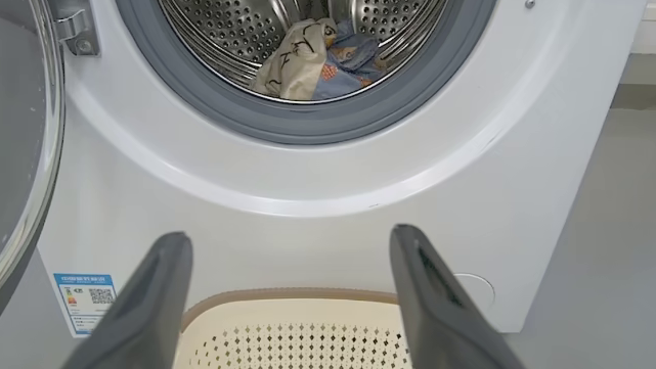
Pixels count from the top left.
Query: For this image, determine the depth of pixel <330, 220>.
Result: approximately 50.3 cm
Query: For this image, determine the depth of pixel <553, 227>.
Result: approximately 52.9 cm
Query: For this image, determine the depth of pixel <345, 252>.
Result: approximately 53.0 cm
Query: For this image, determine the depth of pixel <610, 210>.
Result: approximately 87.9 cm
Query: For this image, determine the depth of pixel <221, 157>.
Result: approximately 47.1 cm
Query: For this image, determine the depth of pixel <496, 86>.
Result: approximately 44.7 cm
